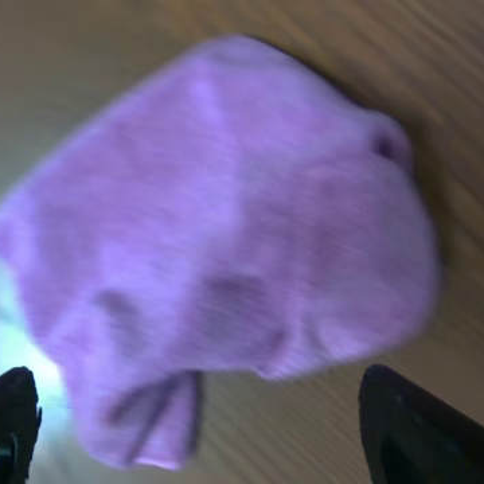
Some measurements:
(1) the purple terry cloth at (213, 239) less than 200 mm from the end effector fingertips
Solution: yes
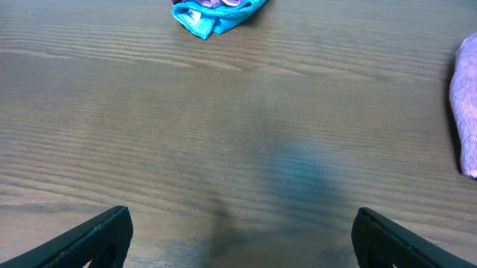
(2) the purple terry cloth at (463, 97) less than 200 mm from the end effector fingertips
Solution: no
